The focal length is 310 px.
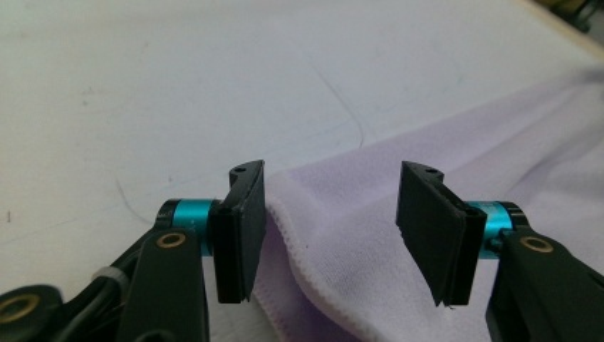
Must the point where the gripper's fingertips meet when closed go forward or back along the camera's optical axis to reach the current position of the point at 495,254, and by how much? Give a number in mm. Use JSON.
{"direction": "back", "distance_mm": 38}

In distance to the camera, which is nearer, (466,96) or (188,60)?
(188,60)

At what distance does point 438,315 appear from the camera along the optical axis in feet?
0.435

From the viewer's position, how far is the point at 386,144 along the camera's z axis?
199mm

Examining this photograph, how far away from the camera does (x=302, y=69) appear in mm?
228

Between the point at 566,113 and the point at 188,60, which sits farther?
the point at 566,113

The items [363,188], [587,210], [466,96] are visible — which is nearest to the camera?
[363,188]

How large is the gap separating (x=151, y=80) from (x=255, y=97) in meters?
0.065

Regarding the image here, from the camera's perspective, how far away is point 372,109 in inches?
8.57

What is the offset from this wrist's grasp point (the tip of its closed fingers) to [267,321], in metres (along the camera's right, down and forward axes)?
(-0.023, 0.048, 0.000)

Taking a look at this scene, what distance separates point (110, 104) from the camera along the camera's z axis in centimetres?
17.6

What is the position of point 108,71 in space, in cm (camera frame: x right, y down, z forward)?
(-12.0, -6.1, 19.0)

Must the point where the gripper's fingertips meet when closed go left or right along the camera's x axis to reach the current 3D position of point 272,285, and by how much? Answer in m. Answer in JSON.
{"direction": "left", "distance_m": 0.021}

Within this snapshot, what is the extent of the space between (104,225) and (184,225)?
0.087 meters

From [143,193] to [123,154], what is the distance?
0.027m

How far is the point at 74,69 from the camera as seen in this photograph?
0.186 m

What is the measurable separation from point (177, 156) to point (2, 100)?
9.7 centimetres

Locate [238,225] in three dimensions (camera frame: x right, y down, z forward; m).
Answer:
(-0.015, 0.013, 0.072)

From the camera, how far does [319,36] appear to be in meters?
0.256

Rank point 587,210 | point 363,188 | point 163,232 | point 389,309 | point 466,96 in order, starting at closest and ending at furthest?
point 163,232 < point 389,309 < point 363,188 < point 587,210 < point 466,96

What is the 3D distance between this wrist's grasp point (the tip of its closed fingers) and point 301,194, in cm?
5.1

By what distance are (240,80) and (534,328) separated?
196 mm

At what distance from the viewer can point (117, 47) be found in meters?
0.203

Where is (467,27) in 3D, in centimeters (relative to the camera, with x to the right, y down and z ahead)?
(17.4, -15.0, 32.2)

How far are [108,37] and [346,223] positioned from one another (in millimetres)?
199

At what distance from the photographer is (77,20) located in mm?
210

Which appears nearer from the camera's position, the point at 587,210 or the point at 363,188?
the point at 363,188
